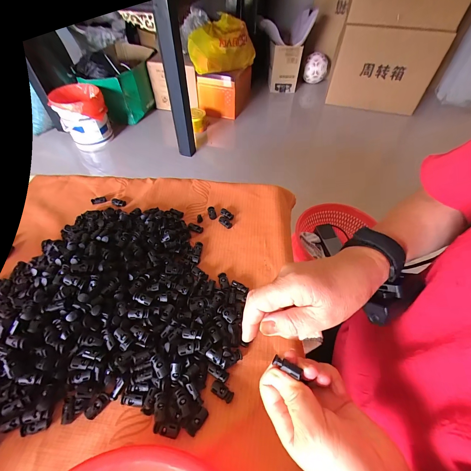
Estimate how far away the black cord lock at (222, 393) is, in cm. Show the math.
Edge pixels: (212, 384), (233, 398)
True span ≈ 3.0 cm
Span in the image = √((233 − 212)² + (398 − 384)²) = 25 px
Focal length ≈ 250 px
Distance from the camera = focal length × true span / span in the image = 250 × 3.0 / 25 = 30.0 cm
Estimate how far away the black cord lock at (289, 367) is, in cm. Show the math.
Edge pixels: (273, 358), (303, 376)
True span ≈ 3.2 cm
Span in the image = √((303 − 273)² + (376 − 358)²) = 35 px
Distance from the camera = focal length × true span / span in the image = 250 × 3.2 / 35 = 22.9 cm
